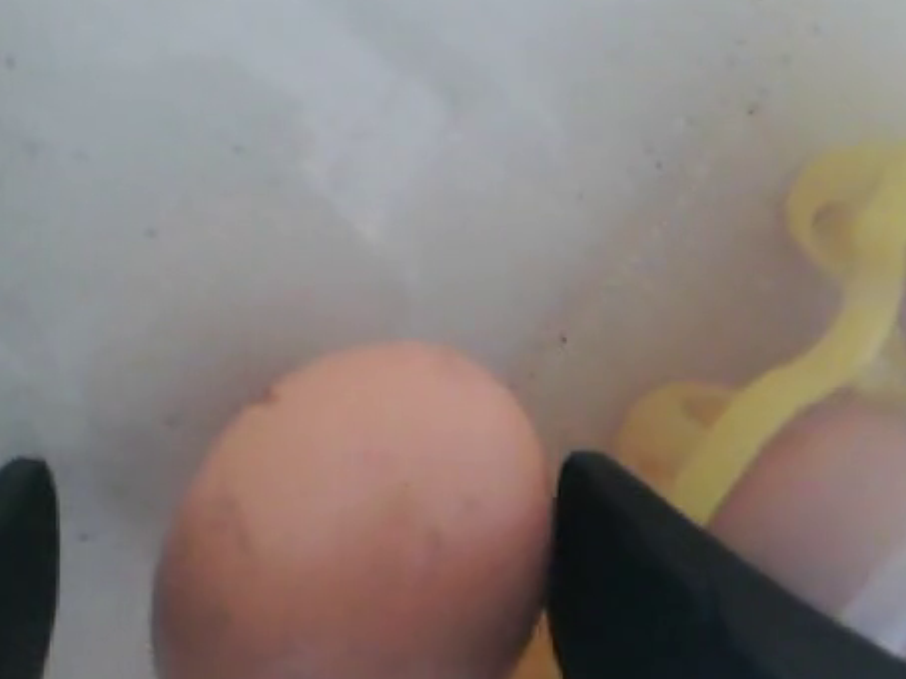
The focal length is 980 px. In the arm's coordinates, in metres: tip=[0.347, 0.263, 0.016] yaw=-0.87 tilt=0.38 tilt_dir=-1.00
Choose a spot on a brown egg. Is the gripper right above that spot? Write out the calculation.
Brown egg: at (348, 600)
Spot straight below the gripper: (308, 525)
Error right in the image ≈ -0.005 m (measured in the arm's xy plane; from this camera angle, the point appears right of the landing spot)
Error up in the image ≈ 0.007 m (measured in the arm's xy plane; from this camera angle, the point appears below the landing spot)
Image right, in the arm's axes = (cos(yaw), sin(yaw)) = (cos(-0.87), sin(-0.87)) = (0.645, -0.764)
Image up, in the arm's axes = (-sin(yaw), cos(yaw)) = (0.764, 0.645)
Move = error right × image right + error up × image up = -0.005 × (0.645, -0.764) + 0.007 × (0.764, 0.645) = (0.002, 0.008) m
Goal = tip + move = (0.347, 0.263) + (0.002, 0.008) = (0.349, 0.271) m
Length of the move = √(0.002² + 0.008²) = 0.008 m
Lined up (within 0.02 m)? 0.008 < 0.02, so yes
